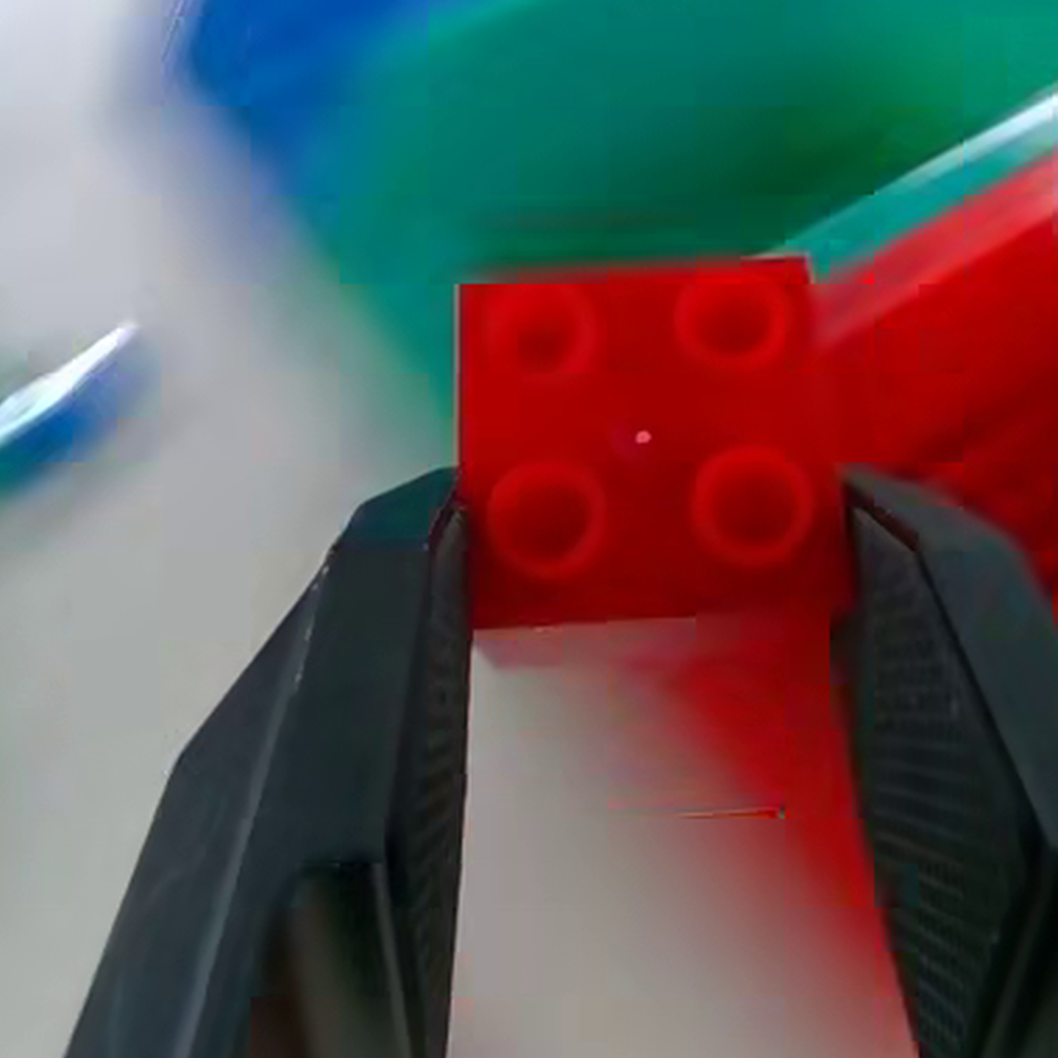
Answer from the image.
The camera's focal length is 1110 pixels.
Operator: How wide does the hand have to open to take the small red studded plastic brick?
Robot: 3.1cm
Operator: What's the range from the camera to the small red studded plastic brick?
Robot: 9.1cm
